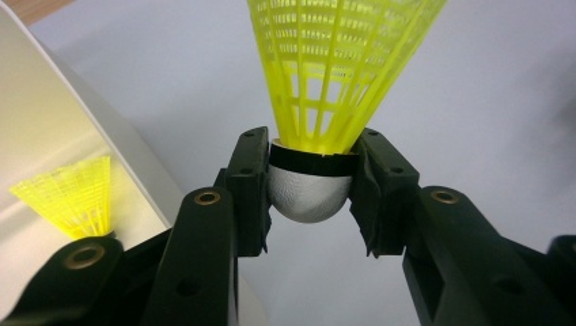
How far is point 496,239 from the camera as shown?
61 mm

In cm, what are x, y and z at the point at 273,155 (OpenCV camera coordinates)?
(-0.5, -0.3, 9.8)

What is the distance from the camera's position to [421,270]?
0.243 feet

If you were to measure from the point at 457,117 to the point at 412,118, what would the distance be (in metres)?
0.051

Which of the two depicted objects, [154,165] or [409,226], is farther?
[154,165]

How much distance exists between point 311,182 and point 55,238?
0.252 meters

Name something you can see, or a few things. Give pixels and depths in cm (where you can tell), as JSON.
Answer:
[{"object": "bin", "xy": [41, 116], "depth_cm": 21.5}, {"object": "yellow birdie", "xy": [326, 82]}]

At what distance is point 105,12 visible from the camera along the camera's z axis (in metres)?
0.294

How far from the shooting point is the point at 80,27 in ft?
0.943

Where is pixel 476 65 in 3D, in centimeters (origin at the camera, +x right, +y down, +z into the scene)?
(21.1, -11.0, 32.9)

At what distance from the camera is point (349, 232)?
0.272 m

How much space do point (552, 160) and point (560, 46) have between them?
0.477 ft

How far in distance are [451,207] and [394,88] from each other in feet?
0.869

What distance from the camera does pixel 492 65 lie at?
0.331 meters

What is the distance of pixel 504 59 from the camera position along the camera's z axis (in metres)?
0.335

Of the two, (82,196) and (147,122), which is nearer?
(82,196)

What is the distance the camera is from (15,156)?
230 mm

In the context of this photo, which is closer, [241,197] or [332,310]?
[241,197]
